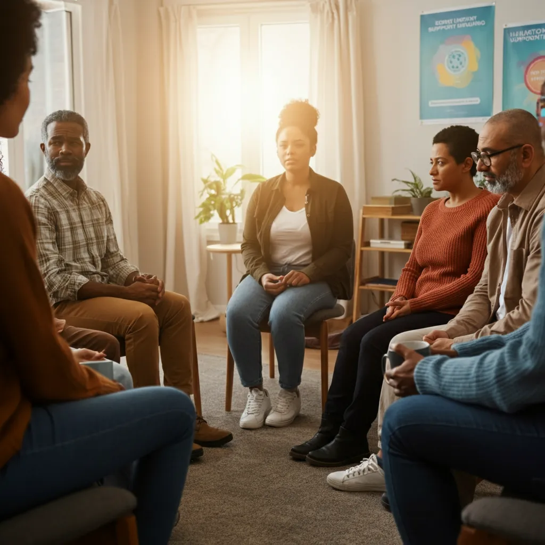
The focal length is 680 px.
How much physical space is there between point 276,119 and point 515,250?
130 inches

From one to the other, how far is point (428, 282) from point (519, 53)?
254 centimetres

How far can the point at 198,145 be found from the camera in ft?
16.9

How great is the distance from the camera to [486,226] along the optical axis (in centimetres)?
229

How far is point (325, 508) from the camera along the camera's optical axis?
6.89 feet

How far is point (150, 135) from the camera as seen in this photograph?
5.31 meters

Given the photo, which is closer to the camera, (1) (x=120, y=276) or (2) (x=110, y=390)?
(2) (x=110, y=390)

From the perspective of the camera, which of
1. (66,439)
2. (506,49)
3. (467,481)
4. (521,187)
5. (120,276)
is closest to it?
(66,439)

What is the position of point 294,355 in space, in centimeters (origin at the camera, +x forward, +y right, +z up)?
(282, 9, -34)

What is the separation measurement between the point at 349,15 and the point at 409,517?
405 centimetres

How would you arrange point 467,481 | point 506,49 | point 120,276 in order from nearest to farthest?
point 467,481
point 120,276
point 506,49

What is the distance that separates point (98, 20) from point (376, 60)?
6.31ft

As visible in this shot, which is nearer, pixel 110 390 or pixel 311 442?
pixel 110 390

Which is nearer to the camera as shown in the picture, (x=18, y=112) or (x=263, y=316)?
(x=18, y=112)

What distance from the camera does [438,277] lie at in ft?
8.21

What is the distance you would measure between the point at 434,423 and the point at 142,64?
458 cm

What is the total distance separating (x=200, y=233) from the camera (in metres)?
5.24

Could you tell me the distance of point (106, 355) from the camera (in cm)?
236

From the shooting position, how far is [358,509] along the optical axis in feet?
6.86

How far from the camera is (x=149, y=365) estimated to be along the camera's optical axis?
248 centimetres

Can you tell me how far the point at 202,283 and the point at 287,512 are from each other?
10.9 ft

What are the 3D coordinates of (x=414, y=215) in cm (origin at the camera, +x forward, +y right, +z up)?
(449, 93, 38)

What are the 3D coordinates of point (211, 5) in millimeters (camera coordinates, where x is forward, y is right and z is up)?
(5094, -458, 1991)
